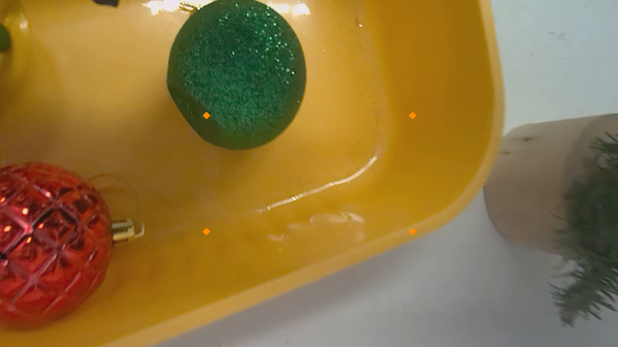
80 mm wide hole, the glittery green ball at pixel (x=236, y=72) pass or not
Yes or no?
yes
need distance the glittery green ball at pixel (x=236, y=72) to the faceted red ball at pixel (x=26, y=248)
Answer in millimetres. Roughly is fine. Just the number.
95
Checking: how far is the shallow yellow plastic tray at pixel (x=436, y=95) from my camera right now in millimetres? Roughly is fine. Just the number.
173
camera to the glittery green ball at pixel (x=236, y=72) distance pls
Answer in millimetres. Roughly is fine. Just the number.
142
